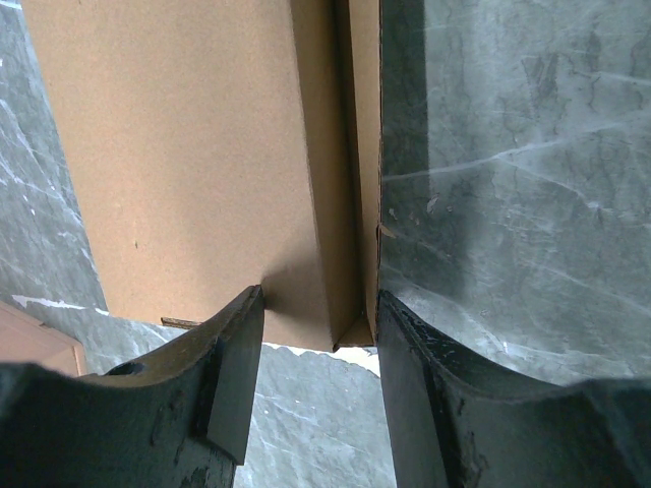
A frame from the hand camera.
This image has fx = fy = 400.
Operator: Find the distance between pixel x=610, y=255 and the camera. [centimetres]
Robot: 12.3 cm
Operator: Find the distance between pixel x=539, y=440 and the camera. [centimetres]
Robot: 4.1 cm
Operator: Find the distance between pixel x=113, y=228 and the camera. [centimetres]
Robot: 18.1 cm
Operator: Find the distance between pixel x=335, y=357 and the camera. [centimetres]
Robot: 18.5 cm
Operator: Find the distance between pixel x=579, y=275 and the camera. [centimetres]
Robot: 12.9 cm
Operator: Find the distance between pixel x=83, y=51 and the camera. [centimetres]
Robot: 15.7 cm
